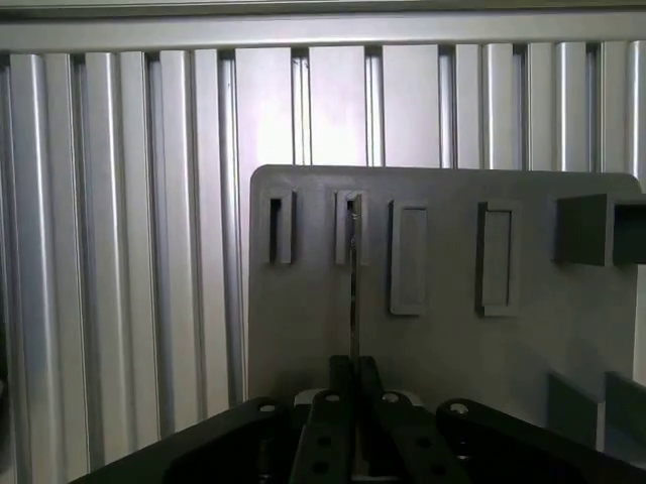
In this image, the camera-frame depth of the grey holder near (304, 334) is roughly 20.9 centimetres.
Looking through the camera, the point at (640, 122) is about 21.6 centimetres away.
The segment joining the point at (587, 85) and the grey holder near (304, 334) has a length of 20.7 centimetres.
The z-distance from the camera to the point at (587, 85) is 21.7 centimetres.
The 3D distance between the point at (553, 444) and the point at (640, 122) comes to 21.2 centimetres.
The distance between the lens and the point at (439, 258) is 20.8 centimetres.
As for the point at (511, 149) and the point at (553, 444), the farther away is the point at (511, 149).
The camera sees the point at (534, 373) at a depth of 21.1 centimetres.
